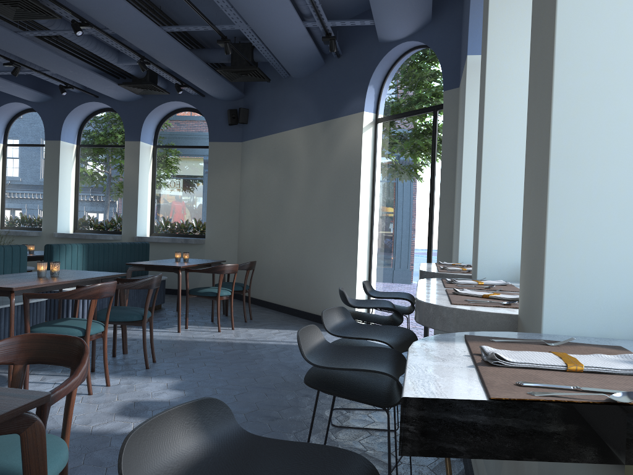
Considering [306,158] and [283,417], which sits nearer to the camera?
[283,417]

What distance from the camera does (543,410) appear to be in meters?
0.96

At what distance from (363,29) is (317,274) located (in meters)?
3.15

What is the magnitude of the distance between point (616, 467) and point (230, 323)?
6446 mm

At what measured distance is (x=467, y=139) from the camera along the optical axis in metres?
4.42

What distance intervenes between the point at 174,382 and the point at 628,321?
3629 millimetres

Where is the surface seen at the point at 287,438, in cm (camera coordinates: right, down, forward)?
(-17, 117, 320)

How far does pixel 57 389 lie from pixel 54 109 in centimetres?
974

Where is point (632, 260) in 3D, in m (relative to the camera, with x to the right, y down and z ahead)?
(0.72, 0.05, 1.25)

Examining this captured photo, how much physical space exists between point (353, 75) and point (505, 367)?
20.7 ft

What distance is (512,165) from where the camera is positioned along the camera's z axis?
283cm

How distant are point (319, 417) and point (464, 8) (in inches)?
151

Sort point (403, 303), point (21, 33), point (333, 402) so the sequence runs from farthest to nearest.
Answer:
point (21, 33) → point (403, 303) → point (333, 402)

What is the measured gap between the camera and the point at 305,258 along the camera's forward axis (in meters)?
7.60

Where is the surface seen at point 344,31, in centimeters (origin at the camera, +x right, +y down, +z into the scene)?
(36, -262, 698)

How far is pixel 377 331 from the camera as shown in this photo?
8.66 ft

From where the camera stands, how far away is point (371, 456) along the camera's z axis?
3.00 metres

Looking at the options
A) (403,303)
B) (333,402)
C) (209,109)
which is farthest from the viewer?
(209,109)

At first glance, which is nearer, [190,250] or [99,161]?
[190,250]

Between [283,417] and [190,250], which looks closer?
[283,417]

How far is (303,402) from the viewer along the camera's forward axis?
3.89 m

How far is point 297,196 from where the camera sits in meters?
7.81

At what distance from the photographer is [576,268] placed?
4.17ft
